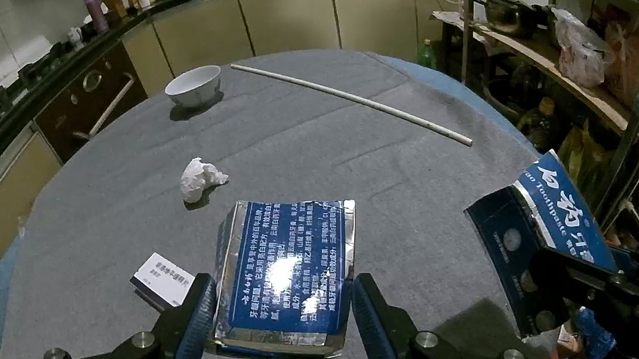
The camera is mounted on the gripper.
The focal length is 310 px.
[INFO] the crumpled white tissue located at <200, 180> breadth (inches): 1.5
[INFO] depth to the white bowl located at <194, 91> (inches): 21.0
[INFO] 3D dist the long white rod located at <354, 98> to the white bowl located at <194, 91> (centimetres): 28.7
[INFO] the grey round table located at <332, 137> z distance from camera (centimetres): 42.5
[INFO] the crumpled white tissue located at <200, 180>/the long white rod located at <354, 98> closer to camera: crumpled white tissue
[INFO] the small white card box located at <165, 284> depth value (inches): 11.7
